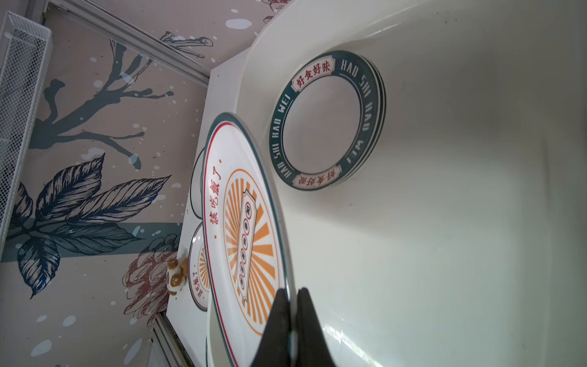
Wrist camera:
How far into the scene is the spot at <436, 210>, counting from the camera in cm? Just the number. 19.8
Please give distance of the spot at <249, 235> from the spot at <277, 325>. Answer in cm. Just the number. 8.1
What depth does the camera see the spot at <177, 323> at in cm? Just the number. 55.0
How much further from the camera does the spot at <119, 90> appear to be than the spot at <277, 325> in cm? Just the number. 47.5
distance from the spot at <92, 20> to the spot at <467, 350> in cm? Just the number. 83.5
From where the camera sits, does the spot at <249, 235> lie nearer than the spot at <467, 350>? yes
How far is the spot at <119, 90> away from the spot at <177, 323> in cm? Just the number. 59.8
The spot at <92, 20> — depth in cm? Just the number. 47.9
